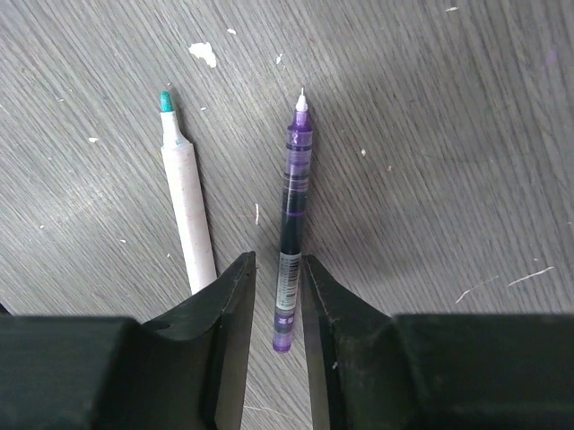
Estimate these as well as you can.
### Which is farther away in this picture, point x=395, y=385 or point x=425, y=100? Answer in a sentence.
Given point x=395, y=385 and point x=425, y=100, the farther one from the lens is point x=425, y=100.

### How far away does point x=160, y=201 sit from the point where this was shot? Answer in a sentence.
From the lens, point x=160, y=201 is about 15.7 centimetres away.

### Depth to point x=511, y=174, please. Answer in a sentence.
Point x=511, y=174 appears at a camera distance of 12.5 centimetres.

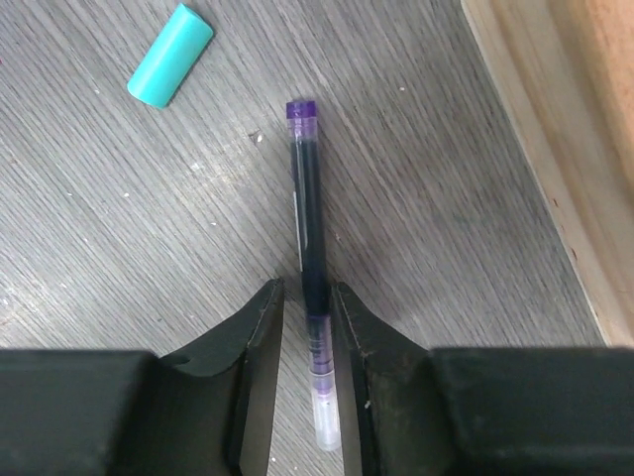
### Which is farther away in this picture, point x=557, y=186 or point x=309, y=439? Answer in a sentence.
Given point x=557, y=186 and point x=309, y=439, the farther one from the lens is point x=309, y=439.

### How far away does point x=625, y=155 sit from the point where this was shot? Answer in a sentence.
From the lens, point x=625, y=155 is about 8.2 centimetres away.

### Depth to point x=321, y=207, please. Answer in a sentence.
Point x=321, y=207 appears at a camera distance of 13.6 centimetres.

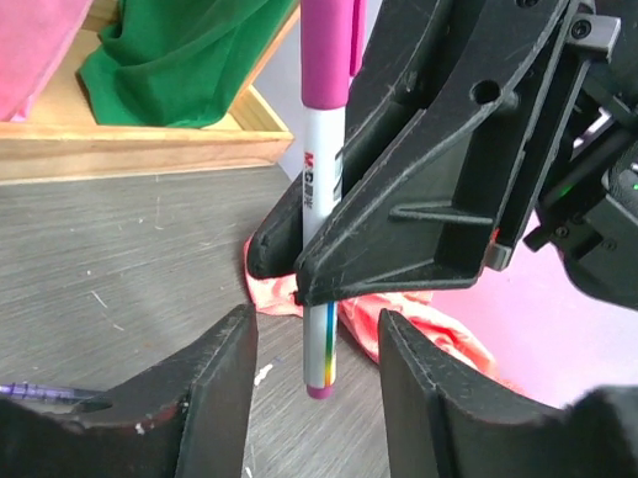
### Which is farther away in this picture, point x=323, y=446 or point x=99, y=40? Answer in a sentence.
Given point x=323, y=446 and point x=99, y=40, the farther one from the lens is point x=99, y=40.

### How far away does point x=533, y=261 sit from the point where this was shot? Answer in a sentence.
From the lens, point x=533, y=261 is about 61.0 centimetres away.

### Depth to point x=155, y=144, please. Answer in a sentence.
Point x=155, y=144 appears at a camera distance of 46.2 centimetres.

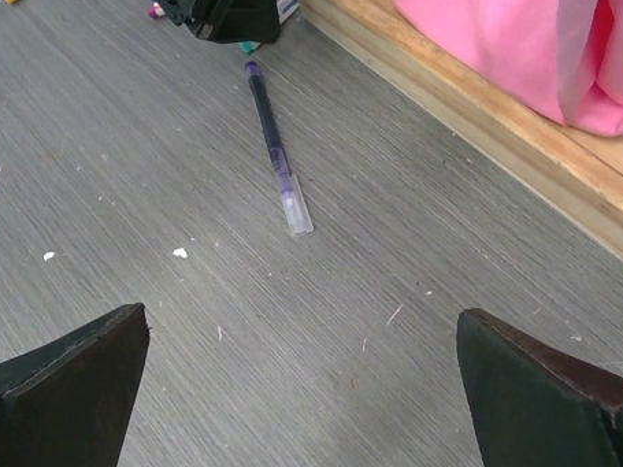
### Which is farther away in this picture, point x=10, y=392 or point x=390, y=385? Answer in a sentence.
Given point x=10, y=392 and point x=390, y=385, the farther one from the lens is point x=390, y=385.

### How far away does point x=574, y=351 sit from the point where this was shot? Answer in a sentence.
From the lens, point x=574, y=351 is about 30.4 centimetres away.

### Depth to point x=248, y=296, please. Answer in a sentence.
Point x=248, y=296 appears at a camera distance of 35.5 centimetres.

